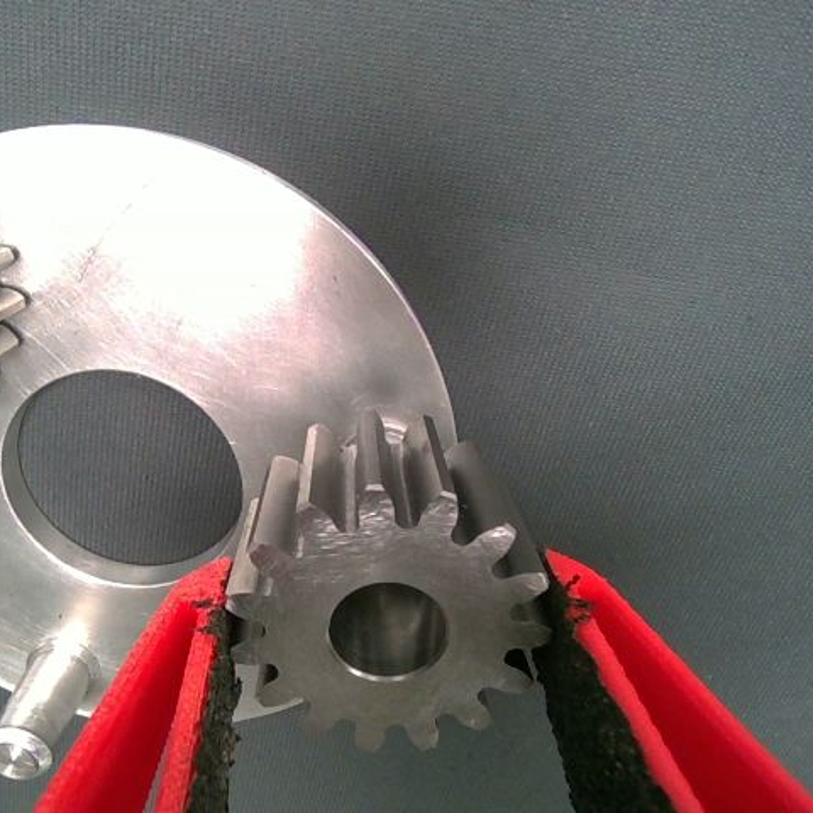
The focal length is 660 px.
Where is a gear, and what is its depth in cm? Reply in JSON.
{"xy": [376, 524], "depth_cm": 7.8}
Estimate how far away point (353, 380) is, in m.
0.123
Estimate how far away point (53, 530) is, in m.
0.146
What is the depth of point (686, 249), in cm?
11.7
